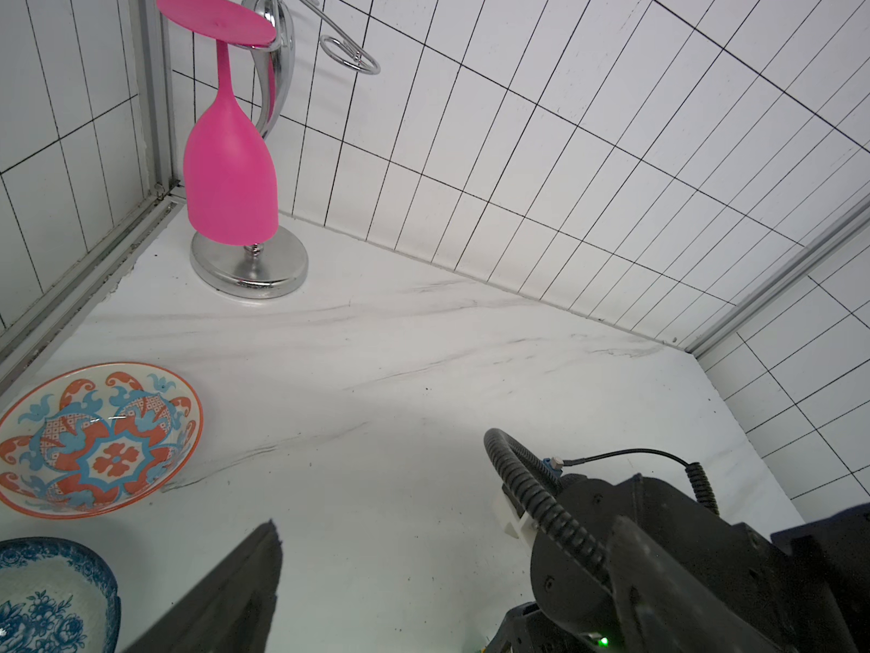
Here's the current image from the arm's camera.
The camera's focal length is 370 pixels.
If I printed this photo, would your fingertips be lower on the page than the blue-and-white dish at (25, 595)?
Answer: no
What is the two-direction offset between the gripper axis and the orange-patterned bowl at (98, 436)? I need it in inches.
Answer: left 11.0, down 5.0
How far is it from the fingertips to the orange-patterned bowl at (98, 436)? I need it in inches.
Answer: 13.8
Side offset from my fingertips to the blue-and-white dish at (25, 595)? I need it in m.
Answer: left 0.257
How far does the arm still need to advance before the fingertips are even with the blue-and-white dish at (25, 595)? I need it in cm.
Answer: 7.4
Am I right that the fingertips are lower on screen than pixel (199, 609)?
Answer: no
